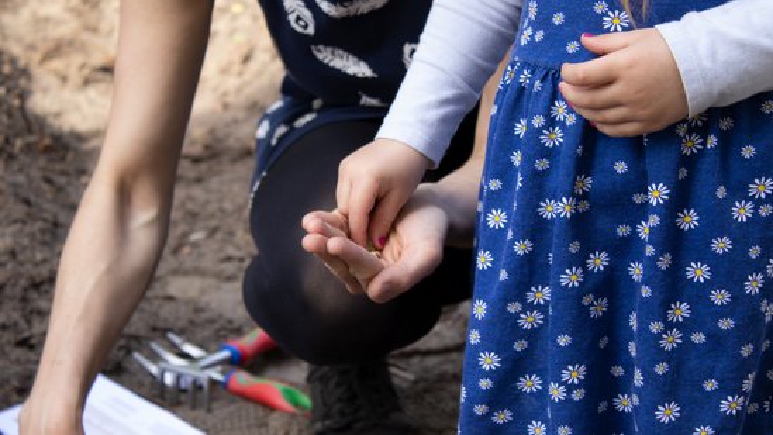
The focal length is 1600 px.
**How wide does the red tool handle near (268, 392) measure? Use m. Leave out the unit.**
0.03

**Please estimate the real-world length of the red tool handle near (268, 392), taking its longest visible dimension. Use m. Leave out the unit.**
0.11

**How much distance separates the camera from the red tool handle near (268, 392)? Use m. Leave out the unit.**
1.96

